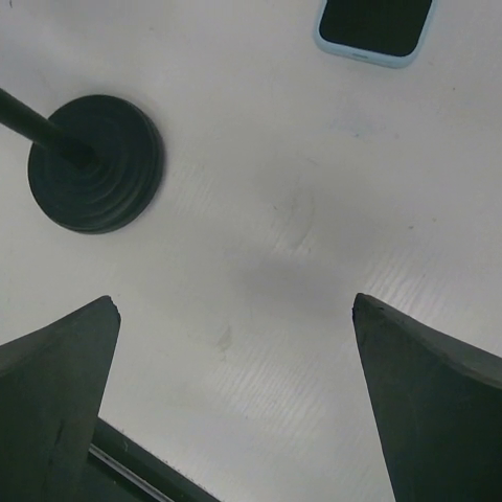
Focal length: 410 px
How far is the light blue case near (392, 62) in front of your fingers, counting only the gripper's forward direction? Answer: 20.7 cm
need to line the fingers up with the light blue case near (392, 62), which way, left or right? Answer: right
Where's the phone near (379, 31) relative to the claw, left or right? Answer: right
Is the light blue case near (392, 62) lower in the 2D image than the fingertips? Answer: no
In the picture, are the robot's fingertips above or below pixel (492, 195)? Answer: below
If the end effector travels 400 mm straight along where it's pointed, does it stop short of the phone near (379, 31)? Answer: no
